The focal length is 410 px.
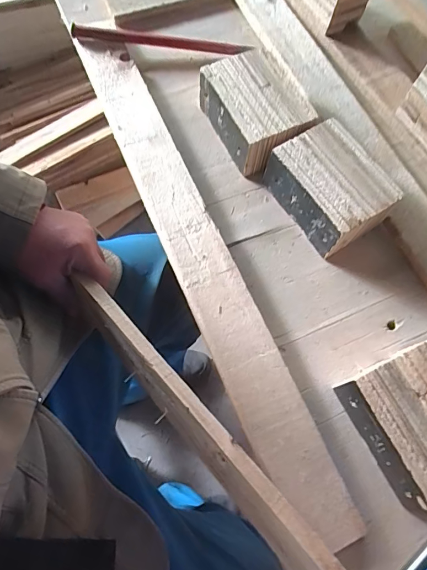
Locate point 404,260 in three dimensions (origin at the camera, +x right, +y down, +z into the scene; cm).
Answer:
(21.5, -2.7, 46.0)

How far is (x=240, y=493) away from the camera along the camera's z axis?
34.3 cm

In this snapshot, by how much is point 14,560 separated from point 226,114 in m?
0.459

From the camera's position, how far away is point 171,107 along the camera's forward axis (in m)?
0.521

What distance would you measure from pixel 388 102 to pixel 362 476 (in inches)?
18.70

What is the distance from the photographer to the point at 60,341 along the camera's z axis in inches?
16.68

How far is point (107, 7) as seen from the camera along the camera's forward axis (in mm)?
561

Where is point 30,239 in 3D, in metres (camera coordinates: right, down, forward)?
(-0.182, -0.045, 0.407)

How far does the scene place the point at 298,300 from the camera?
0.436 metres

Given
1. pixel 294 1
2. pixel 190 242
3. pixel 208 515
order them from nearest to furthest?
pixel 190 242 < pixel 208 515 < pixel 294 1

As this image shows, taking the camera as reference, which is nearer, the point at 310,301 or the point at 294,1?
the point at 310,301

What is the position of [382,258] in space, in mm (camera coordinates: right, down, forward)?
(191, -30, 464)

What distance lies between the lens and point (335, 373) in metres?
0.409

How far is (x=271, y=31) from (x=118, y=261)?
1.217 ft

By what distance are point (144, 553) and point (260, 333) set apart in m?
0.252

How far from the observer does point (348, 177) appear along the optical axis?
1.411 feet

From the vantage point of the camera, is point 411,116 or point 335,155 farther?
point 411,116

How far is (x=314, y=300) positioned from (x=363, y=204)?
110mm

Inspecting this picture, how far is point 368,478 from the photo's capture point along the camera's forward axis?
379 millimetres

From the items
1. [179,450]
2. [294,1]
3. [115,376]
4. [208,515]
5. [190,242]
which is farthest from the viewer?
[179,450]

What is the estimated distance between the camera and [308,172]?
16.78 inches

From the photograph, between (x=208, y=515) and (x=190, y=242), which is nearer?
(x=190, y=242)

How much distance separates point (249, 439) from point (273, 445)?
0.89 inches
